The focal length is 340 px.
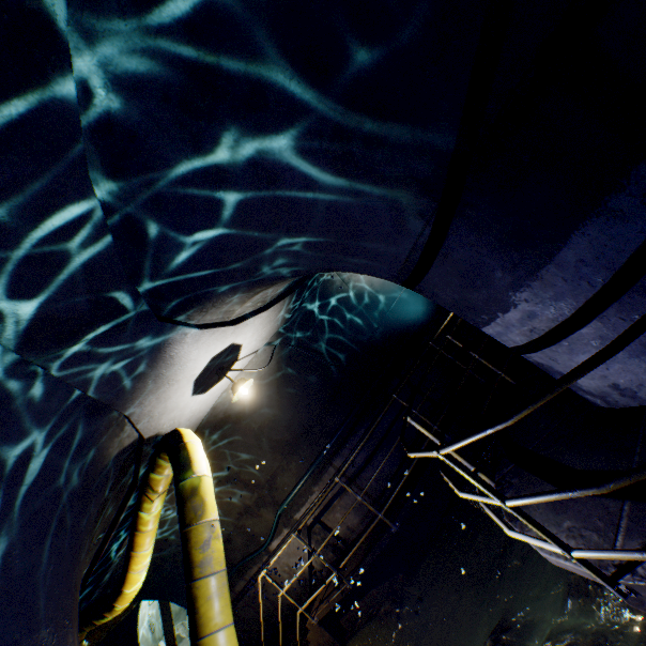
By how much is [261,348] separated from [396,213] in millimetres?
4534

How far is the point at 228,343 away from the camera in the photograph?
500cm

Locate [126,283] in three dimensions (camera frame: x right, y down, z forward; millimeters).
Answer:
(-1490, -296, 2632)

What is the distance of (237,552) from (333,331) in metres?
6.15

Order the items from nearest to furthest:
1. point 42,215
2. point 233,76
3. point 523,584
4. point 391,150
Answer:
point 42,215
point 233,76
point 391,150
point 523,584

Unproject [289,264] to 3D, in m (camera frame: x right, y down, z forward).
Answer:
(-0.35, -0.60, 3.55)

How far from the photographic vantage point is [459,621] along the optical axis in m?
4.51

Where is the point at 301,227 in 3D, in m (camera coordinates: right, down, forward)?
(-0.19, -0.83, 2.95)

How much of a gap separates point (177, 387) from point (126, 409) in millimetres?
756

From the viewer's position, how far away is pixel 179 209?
2.49 m

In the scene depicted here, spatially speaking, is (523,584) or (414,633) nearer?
(523,584)

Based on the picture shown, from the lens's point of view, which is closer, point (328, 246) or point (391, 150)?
point (391, 150)

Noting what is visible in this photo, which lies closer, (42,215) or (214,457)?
(42,215)

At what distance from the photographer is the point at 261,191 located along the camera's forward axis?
8.52 ft

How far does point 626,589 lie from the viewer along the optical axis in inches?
78.1

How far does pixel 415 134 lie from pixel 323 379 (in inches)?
241

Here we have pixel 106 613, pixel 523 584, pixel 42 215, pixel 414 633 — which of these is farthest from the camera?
pixel 106 613

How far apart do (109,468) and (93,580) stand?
15.0 ft

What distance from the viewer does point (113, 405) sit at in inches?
139

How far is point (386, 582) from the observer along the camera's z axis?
6145mm

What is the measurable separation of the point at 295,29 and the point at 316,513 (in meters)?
8.32

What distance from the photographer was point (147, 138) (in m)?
2.02

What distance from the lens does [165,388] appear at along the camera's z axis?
167 inches
